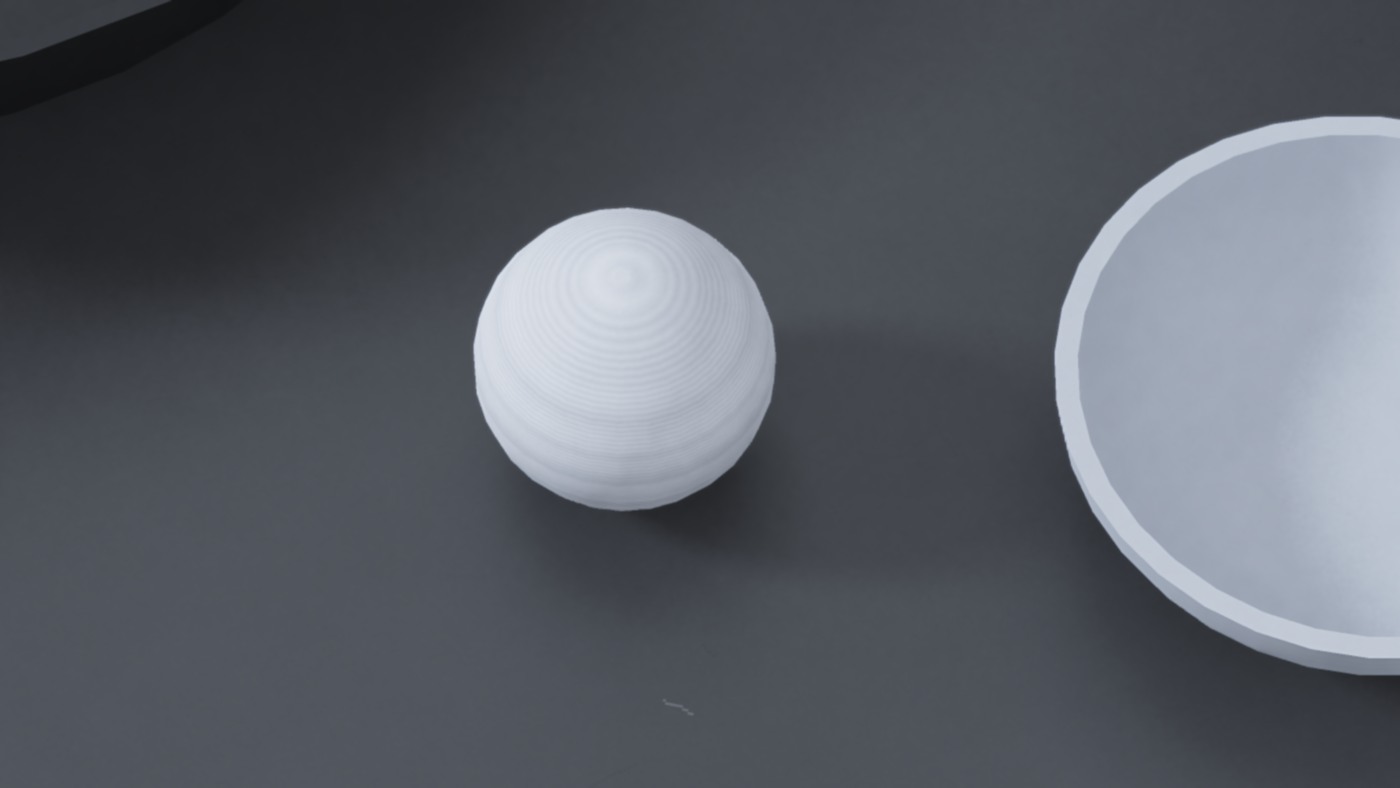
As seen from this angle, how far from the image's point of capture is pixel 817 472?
654 millimetres

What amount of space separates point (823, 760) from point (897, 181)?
92mm

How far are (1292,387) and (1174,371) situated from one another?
0.02 meters

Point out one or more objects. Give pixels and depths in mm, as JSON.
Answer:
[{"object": "ball", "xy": [624, 359], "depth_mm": 620}]

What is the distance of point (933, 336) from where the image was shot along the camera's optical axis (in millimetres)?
666

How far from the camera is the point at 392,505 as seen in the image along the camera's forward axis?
0.65 metres

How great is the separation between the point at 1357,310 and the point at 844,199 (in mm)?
73

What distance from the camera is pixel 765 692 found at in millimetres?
637

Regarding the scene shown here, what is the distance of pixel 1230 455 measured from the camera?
0.65 metres

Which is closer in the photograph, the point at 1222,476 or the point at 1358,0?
the point at 1222,476

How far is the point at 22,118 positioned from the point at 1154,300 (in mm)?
162

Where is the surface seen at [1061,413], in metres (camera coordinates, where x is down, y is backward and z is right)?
(0.003, -0.630, 0.047)

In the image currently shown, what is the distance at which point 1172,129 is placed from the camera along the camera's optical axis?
684 mm

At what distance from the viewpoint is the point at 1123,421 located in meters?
0.65

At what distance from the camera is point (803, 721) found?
2.081 ft

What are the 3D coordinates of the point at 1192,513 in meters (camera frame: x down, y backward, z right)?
(0.016, -0.645, 0.066)

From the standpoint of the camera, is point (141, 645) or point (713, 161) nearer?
point (141, 645)
